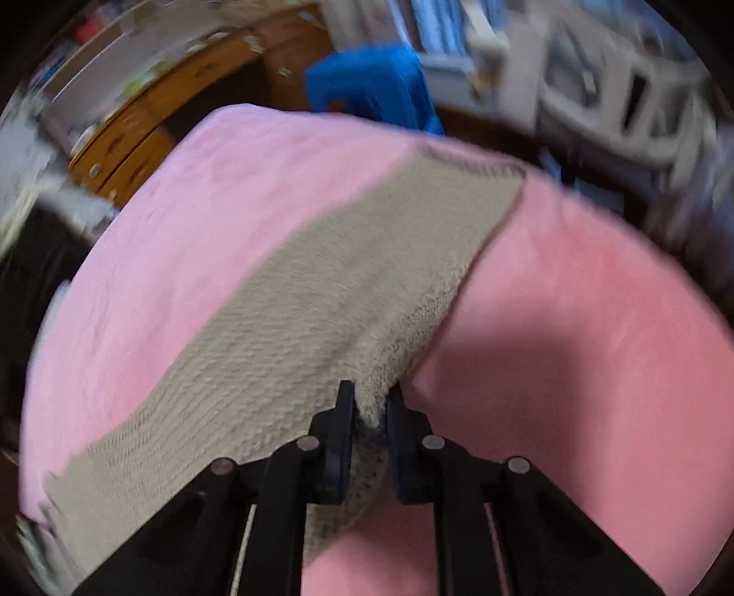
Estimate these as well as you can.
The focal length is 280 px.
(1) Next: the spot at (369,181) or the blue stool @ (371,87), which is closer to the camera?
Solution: the spot at (369,181)
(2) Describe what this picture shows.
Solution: A black two-fingered gripper pinches the edge of a beige knitted cloth lying on a pink surface, with wooden drawers, a blue plastic stool and a pale chair in the background.
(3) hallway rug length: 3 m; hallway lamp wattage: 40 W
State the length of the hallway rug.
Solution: 3 m
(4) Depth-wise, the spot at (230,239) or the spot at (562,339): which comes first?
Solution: the spot at (562,339)
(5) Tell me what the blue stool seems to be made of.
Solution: Plastic
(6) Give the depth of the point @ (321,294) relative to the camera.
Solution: ~16.0 cm
